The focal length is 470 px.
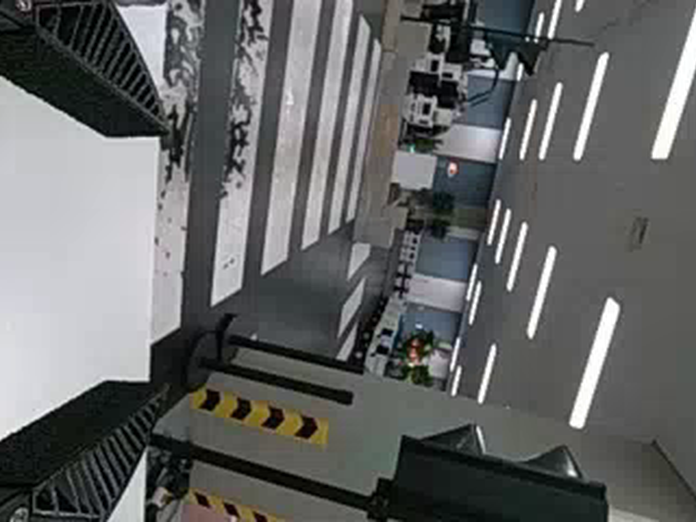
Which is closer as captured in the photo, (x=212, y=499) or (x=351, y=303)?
(x=212, y=499)

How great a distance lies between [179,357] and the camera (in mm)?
2409

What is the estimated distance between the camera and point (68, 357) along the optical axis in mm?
546

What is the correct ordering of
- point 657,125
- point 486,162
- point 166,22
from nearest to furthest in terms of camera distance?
point 166,22 < point 657,125 < point 486,162

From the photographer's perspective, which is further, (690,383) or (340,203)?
(340,203)

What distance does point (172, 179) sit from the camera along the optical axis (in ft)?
6.615

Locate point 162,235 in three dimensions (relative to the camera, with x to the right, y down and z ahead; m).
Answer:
(-0.811, -0.109, 2.035)

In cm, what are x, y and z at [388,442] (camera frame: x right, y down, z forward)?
(22.0, 100.1, 260.3)

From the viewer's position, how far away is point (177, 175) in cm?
204.9

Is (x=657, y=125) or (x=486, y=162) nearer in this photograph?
(x=657, y=125)

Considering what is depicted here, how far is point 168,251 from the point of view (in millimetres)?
2111

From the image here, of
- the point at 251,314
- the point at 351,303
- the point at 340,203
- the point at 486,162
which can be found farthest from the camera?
the point at 486,162

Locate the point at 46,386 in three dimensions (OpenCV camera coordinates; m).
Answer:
(-0.341, 0.142, 0.522)

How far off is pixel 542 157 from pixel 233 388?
7145 millimetres

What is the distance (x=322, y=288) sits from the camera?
5493 mm

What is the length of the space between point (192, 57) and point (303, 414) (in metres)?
1.852

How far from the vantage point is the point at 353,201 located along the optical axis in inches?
244.22

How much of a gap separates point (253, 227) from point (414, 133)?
749.2 cm

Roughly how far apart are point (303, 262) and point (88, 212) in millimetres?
3861

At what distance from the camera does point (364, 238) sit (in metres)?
6.854

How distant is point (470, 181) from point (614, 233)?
1082.9 centimetres

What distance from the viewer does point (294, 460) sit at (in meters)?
2.588

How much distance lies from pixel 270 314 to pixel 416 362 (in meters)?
8.112
